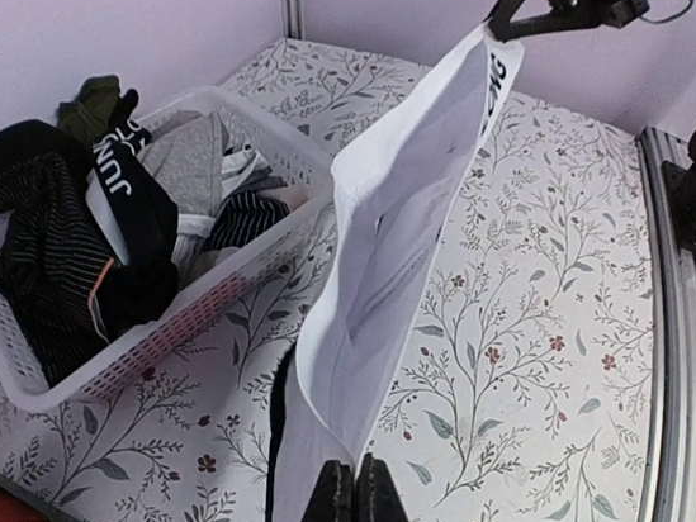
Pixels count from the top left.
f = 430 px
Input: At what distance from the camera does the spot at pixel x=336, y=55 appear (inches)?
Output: 29
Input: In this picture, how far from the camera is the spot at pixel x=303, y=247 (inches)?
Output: 18
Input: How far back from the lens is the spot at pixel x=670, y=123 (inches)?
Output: 25
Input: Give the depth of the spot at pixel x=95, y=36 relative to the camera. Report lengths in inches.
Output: 16
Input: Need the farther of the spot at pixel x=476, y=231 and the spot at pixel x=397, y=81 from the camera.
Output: spot at pixel x=397, y=81
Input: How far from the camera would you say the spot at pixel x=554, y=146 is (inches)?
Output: 23
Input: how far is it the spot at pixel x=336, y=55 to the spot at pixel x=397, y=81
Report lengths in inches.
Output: 6
